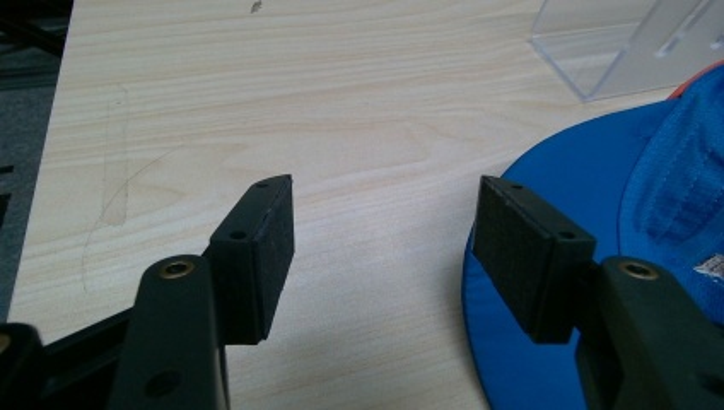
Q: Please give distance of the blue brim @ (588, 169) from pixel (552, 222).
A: 7.9 centimeters
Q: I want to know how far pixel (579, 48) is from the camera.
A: 24.3 centimeters
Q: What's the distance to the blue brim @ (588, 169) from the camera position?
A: 14.3 centimeters
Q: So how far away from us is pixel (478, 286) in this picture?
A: 12.9 centimeters
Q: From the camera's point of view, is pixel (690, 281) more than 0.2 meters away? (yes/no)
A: no
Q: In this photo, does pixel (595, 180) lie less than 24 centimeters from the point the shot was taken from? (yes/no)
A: yes
